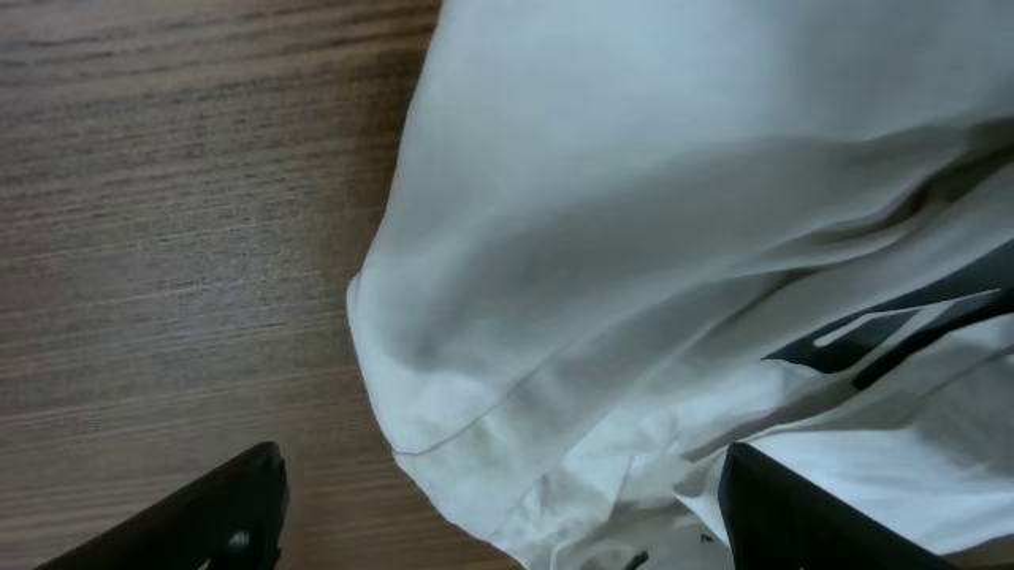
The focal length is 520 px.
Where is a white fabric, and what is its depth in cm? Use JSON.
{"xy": [674, 152], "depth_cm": 11.3}
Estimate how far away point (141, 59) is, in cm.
9.0
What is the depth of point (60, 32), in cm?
8.7
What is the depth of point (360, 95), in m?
0.10
